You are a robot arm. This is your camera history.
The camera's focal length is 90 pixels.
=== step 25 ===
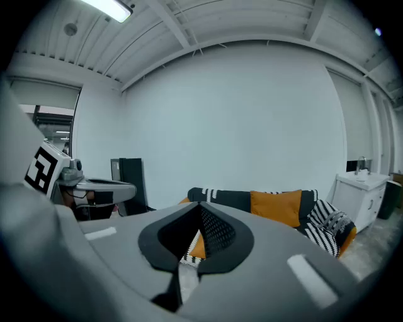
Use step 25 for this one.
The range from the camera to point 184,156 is 121 cm.
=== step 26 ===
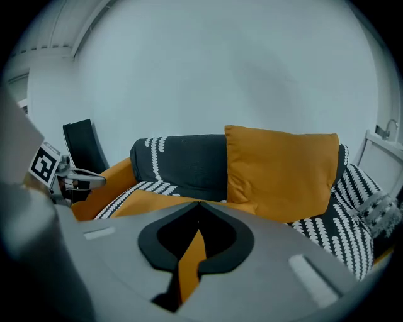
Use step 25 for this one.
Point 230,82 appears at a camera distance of 95 cm.
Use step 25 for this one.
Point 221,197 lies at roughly 100 cm from the camera.
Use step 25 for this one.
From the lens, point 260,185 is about 92 cm away.
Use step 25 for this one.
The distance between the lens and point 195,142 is 115 cm.
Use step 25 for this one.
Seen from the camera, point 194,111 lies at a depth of 113 cm.
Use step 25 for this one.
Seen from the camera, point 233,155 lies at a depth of 101 cm.
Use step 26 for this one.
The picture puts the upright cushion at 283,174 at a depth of 25 cm.
